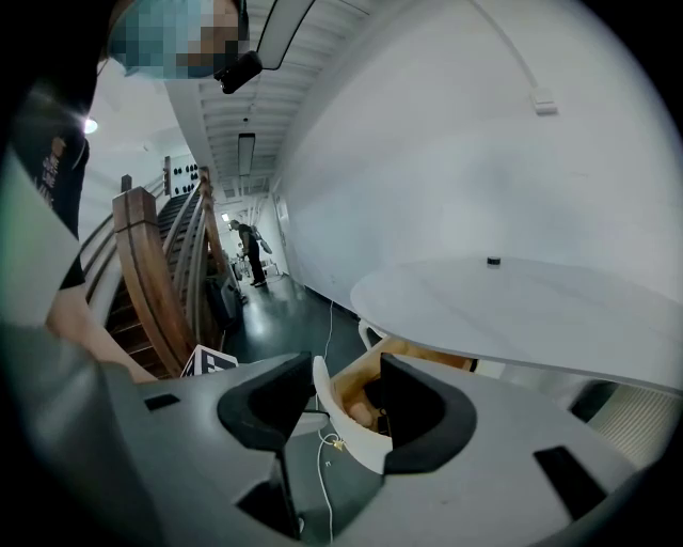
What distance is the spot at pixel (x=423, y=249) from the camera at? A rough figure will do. 79 cm.
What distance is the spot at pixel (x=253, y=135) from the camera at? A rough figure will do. 139 cm.
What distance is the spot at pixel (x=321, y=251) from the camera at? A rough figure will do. 189 cm.
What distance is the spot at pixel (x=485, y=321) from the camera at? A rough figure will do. 22 cm.
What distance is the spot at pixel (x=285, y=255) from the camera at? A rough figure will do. 369 cm.
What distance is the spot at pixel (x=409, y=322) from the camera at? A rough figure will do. 28 cm.
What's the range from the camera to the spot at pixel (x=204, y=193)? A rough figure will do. 175 cm.
